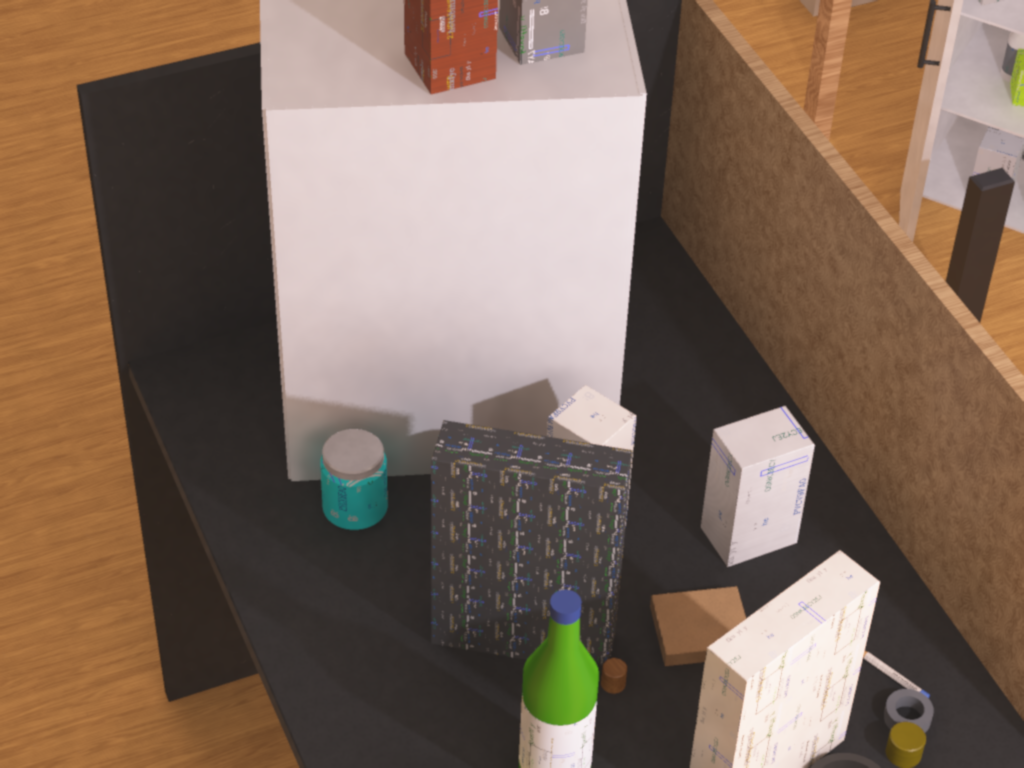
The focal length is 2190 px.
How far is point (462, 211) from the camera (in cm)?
234.7
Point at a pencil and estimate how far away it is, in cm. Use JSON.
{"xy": [892, 673], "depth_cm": 243.7}
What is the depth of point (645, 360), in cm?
278.6
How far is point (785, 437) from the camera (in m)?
2.46
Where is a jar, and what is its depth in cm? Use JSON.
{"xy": [354, 479], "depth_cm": 251.0}
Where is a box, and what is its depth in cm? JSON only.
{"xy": [756, 485], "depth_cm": 246.2}
